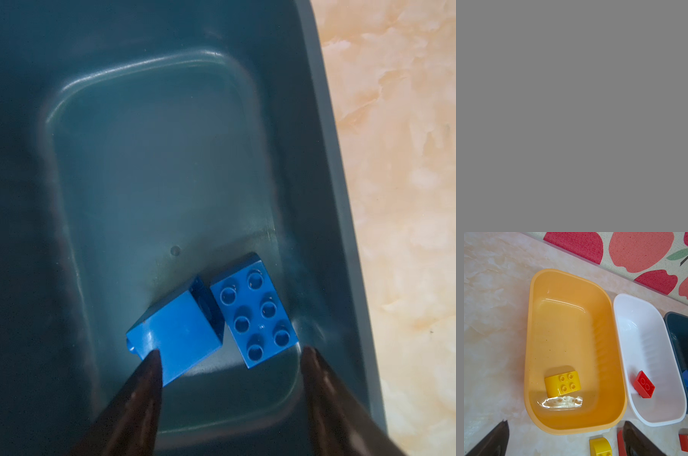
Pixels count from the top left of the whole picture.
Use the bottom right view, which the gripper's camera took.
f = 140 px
Guess the length of the yellow bin seen at column 563, row 326.

~24.5 cm

If I'm looking through this camera, how far away is the yellow bin seen at column 563, row 326?

~28.7 cm

